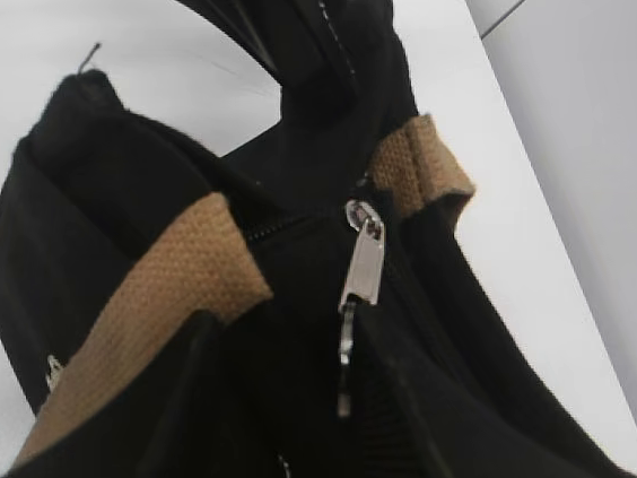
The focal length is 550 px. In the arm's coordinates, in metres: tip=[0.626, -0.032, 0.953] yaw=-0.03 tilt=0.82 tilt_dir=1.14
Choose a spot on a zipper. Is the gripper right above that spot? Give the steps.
Zipper: at (304, 220)
Going straight down, the gripper lands at: (289, 355)
Offset right in the image ~ -0.002 m
Offset up in the image ~ 0.028 m
Image right, in the arm's axes = (cos(yaw), sin(yaw)) = (cos(-0.03), sin(-0.03)) = (1.000, -0.030)
Image up, in the arm's axes = (-sin(yaw), cos(yaw)) = (0.030, 1.000)
Move = offset right * image right + offset up * image up = -0.002 * (1.000, -0.030) + 0.028 * (0.030, 1.000) = (-0.001, 0.028) m
New position = tip + move = (0.626, -0.032) + (-0.001, 0.028) = (0.625, -0.004) m
Distance to move = sqrt((-0.001)**2 + 0.028**2) = 0.028 m
Lined up (within 0.02 m)? 0.028 >= 0.02, so no
